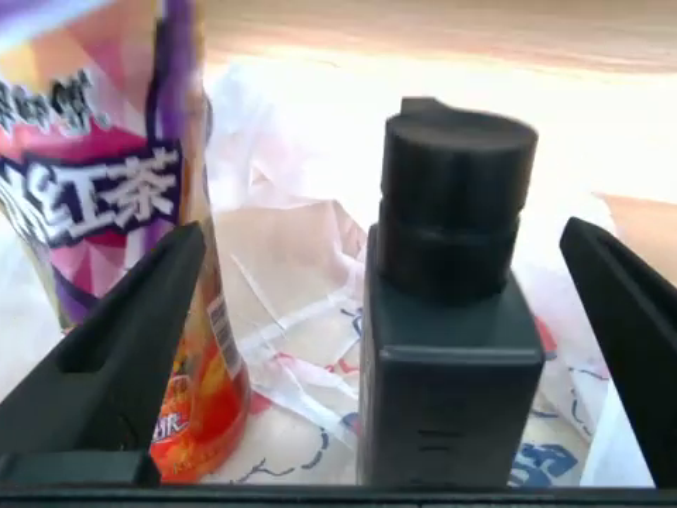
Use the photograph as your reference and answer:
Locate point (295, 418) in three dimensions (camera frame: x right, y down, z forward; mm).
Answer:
(-18, 69, 195)

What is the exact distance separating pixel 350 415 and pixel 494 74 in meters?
0.308

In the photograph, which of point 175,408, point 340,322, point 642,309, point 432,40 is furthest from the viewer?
point 432,40

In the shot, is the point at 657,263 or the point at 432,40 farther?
the point at 432,40

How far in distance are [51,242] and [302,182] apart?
0.552ft

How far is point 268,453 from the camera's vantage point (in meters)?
0.181

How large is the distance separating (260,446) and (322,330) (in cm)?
7.1

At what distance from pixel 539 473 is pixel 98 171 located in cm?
17.6

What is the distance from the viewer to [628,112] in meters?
0.360

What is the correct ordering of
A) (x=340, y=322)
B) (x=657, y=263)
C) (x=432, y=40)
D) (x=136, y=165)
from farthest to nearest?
(x=432, y=40) → (x=657, y=263) → (x=340, y=322) → (x=136, y=165)

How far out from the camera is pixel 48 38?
8.8 centimetres

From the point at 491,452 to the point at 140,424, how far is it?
7.3 cm

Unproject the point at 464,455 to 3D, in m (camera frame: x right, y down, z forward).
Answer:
(0.028, 0.045, 0.104)

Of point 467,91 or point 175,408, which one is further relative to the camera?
point 467,91

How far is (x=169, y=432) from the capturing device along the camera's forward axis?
0.152m

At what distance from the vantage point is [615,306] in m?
0.099

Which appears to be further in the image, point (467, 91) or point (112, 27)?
point (467, 91)

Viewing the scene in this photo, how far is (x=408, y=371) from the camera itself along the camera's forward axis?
91 millimetres

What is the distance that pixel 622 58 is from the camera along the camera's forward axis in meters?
0.345

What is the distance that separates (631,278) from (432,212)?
0.047m

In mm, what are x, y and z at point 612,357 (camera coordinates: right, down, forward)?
(59, 23, 99)

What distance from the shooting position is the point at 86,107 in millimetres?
97

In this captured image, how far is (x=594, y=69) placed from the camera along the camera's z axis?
0.354 meters
